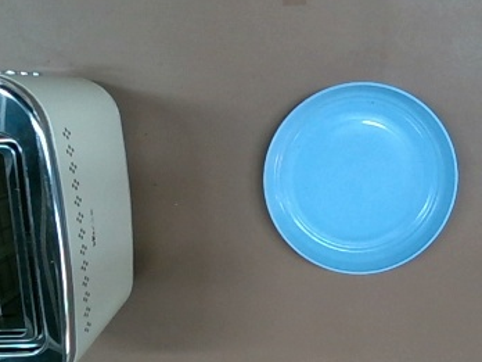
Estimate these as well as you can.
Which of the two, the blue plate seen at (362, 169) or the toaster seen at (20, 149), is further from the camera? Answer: blue plate
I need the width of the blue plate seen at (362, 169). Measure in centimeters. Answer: 19.9
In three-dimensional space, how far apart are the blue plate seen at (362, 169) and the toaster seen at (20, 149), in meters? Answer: 0.319
